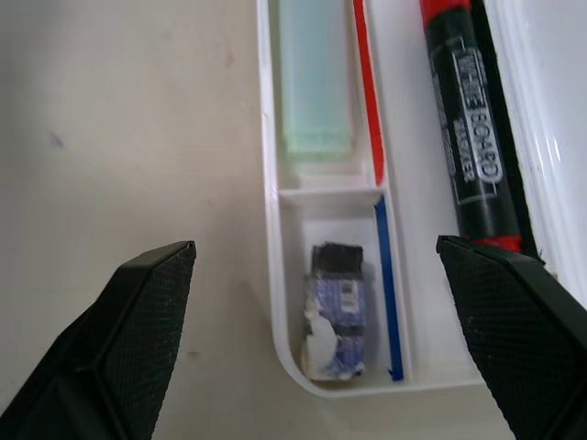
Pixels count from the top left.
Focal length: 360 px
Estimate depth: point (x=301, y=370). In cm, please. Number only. 11.7
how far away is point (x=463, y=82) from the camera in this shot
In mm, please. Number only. 122
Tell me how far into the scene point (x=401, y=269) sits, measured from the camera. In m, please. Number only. 0.133
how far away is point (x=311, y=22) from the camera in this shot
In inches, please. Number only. 5.7
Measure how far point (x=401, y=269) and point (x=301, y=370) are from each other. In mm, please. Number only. 51
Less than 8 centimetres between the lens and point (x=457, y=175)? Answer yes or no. No
